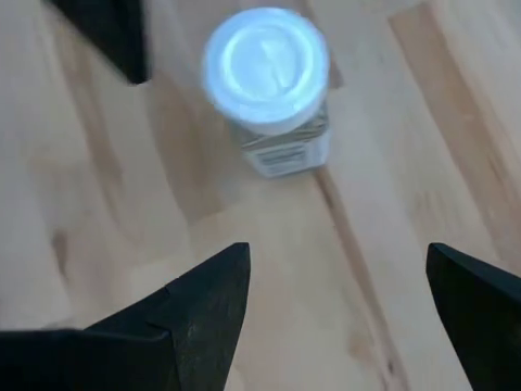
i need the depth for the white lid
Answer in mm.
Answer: 124 mm
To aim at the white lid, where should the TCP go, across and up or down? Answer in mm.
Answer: 26 mm to the left, 55 mm up
